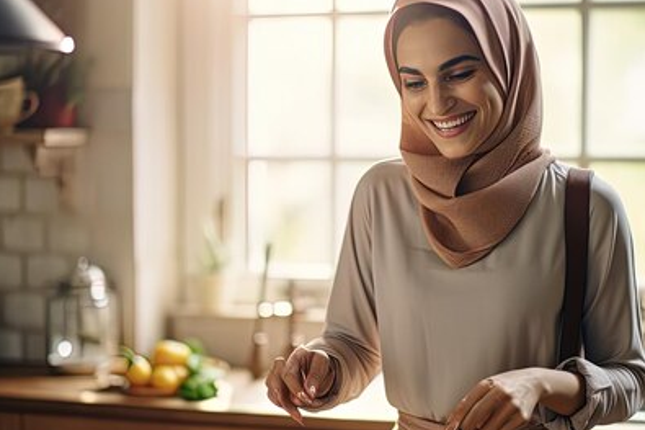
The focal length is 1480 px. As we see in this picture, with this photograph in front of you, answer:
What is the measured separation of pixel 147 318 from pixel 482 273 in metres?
1.95

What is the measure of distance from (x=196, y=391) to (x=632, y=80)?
1460 millimetres

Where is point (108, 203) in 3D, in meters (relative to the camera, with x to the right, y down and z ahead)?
(-0.62, -0.03, 4.29)

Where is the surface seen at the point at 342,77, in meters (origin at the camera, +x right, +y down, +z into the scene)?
(0.06, -0.40, 4.35)

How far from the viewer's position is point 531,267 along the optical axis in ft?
8.30

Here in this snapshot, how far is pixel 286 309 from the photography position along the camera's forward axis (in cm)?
427

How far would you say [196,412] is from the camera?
12.3ft

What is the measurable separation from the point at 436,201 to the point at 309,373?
1.22ft

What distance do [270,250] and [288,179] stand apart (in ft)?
0.94

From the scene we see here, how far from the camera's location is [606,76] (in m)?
4.09

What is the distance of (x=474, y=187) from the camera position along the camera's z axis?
2.60 metres

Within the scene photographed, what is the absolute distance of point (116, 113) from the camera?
4263 millimetres

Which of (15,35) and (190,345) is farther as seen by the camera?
(190,345)

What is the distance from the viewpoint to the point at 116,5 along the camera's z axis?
426 centimetres

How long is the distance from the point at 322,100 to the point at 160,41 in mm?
507

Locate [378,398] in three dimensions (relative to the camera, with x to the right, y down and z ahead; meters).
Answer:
(0.15, 0.48, 3.86)

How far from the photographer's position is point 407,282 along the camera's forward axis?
8.54 feet

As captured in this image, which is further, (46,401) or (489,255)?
(46,401)

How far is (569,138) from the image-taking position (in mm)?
4131

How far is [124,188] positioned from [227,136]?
39cm

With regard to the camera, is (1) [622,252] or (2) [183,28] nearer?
(1) [622,252]
